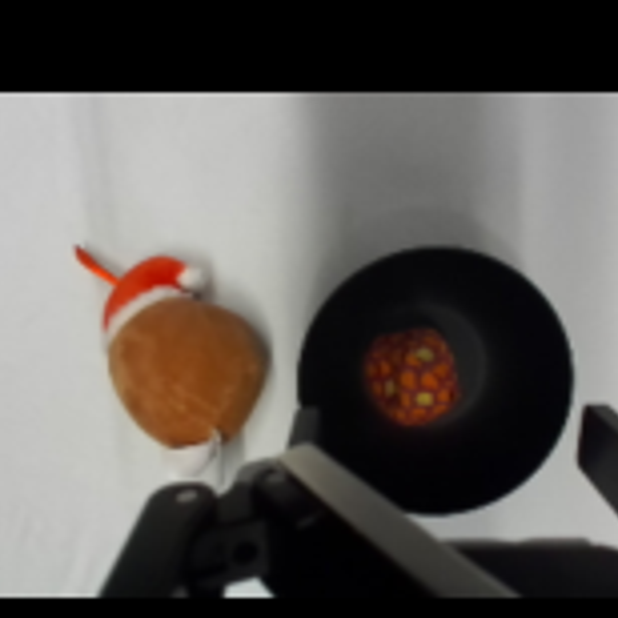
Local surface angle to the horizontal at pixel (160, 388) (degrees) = 9
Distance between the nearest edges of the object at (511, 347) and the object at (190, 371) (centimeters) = 2.4
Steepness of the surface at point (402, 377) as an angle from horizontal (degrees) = 2
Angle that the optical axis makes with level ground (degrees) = 83
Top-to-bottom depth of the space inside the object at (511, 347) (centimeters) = 5.4
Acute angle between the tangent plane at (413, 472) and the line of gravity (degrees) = 43
